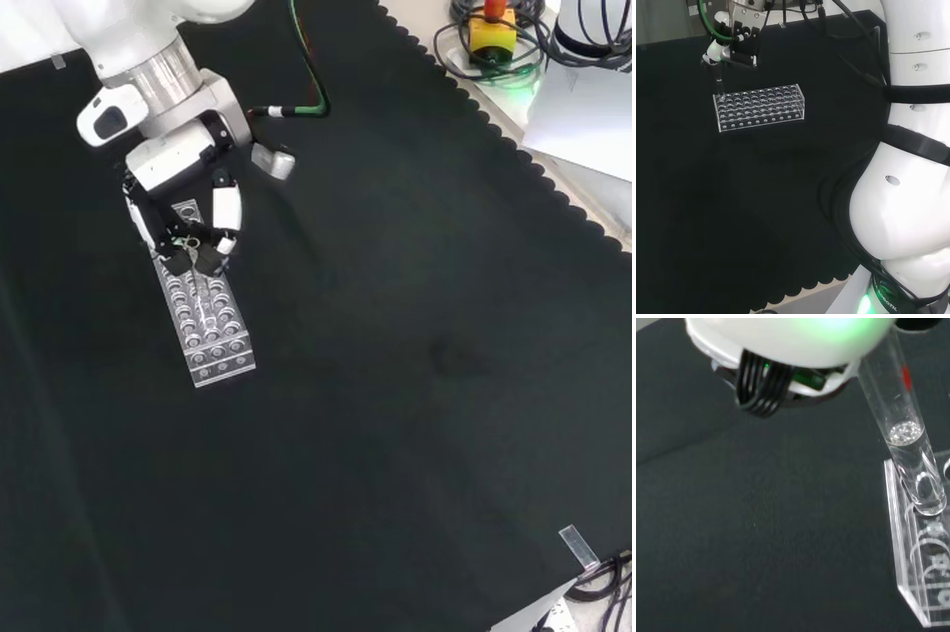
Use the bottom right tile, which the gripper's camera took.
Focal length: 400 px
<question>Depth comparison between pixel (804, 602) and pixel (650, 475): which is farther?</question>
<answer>Pixel (650, 475).</answer>
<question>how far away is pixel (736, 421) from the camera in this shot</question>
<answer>Around 18.0 in.</answer>
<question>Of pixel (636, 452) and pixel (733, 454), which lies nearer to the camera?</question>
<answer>Pixel (733, 454).</answer>
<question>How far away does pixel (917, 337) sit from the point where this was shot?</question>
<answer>Around 15.8 in.</answer>
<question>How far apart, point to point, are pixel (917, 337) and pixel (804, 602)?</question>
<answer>Around 10.9 in.</answer>
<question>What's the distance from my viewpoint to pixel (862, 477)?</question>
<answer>Around 13.5 in.</answer>
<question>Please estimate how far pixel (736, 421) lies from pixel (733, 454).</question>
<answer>Around 1.9 in.</answer>
